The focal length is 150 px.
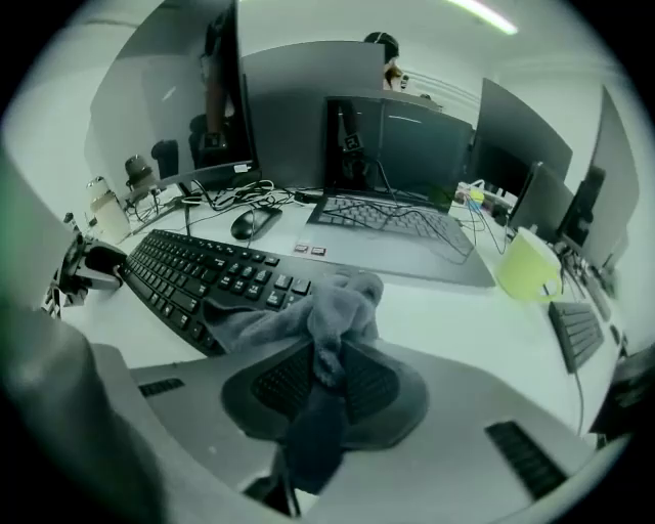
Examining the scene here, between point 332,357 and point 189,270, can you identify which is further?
point 189,270

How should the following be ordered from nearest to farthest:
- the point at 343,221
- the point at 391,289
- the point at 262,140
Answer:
1. the point at 391,289
2. the point at 343,221
3. the point at 262,140

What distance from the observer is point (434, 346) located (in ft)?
0.405

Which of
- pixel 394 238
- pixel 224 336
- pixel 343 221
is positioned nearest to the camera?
pixel 224 336

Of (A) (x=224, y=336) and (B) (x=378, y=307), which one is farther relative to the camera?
(B) (x=378, y=307)

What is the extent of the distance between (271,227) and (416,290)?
24.9 centimetres

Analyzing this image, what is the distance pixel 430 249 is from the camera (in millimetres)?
220

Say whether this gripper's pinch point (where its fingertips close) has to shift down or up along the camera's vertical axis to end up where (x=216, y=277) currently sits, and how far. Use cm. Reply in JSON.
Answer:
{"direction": "up", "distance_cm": 3.1}

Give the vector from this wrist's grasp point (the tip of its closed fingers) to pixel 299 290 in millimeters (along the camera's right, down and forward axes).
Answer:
(-20, -23, 37)

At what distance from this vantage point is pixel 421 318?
0.480ft

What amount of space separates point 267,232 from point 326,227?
10.4 cm

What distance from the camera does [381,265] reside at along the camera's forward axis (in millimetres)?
196

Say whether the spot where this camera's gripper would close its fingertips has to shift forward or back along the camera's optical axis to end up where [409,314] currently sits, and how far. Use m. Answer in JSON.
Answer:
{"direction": "forward", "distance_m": 0.044}

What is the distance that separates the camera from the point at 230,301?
0.445 ft

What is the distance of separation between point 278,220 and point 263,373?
272mm

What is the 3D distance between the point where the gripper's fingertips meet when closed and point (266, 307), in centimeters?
5.6

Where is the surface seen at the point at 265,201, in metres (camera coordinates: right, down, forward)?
(-0.153, -0.144, 0.355)

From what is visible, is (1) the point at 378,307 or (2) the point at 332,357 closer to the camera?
(2) the point at 332,357

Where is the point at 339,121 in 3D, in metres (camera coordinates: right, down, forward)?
(0.025, -0.286, 0.256)

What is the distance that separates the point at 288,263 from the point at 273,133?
344mm

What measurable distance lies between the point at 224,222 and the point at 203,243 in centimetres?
11.6

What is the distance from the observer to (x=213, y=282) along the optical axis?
0.488 ft

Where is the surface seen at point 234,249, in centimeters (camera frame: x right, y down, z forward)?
(-11.9, -1.2, 18.1)

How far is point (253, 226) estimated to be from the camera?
231 millimetres

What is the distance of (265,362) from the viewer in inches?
2.42

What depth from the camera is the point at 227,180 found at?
394mm

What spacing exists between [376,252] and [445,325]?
128 millimetres
